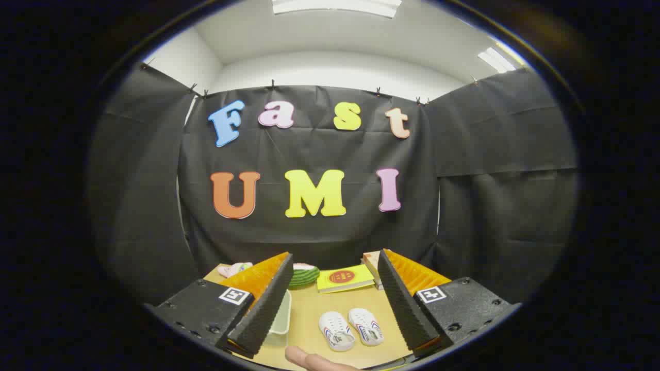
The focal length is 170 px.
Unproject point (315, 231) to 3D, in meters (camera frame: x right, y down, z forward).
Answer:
(-0.116, 0.302, 0.952)

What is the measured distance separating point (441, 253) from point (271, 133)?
1533 mm

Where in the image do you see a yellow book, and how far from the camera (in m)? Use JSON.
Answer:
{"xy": [344, 278], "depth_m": 0.711}

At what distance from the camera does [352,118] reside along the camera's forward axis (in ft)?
3.361

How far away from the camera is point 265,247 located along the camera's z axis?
886 mm

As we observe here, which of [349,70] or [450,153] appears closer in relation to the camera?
[450,153]

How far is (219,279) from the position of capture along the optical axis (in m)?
0.591

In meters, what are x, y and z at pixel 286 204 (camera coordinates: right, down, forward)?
(-0.282, 0.117, 0.940)

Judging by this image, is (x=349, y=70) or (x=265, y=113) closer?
(x=265, y=113)

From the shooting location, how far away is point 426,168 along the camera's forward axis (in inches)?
40.66

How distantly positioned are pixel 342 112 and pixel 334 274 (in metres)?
1.135

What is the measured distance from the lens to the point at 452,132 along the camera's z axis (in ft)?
2.752

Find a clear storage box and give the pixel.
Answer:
(280, 319)

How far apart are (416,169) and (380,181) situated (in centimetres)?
29.4

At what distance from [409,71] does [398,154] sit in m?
1.121

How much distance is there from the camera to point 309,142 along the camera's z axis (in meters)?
0.984

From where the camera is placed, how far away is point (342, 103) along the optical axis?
1020mm

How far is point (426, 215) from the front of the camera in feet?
3.370

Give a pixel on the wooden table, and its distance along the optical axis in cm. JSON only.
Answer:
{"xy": [319, 308], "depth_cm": 51.2}
